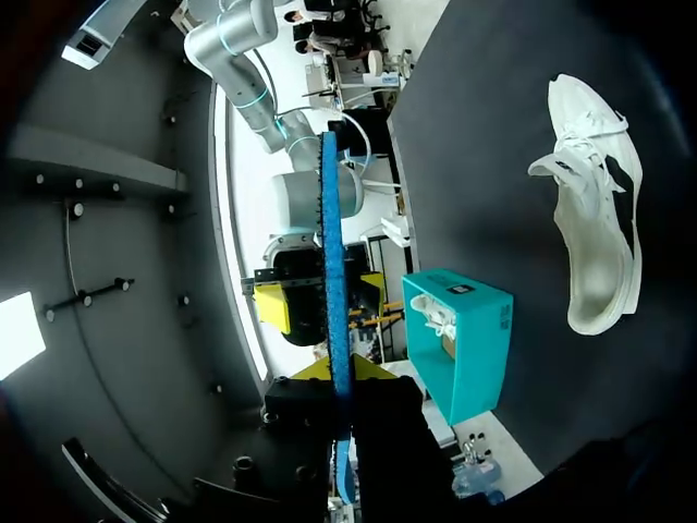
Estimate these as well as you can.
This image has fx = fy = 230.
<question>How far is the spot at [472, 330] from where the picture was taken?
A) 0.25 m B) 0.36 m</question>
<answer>B)</answer>
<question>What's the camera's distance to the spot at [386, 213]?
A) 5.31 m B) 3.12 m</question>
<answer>B)</answer>
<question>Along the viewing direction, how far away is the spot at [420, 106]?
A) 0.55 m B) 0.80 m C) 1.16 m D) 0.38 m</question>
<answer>A)</answer>
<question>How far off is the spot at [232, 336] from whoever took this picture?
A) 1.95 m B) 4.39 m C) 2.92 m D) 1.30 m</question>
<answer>C)</answer>
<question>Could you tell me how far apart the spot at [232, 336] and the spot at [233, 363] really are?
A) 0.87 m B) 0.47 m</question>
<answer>B)</answer>
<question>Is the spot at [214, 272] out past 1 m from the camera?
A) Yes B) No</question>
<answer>A)</answer>
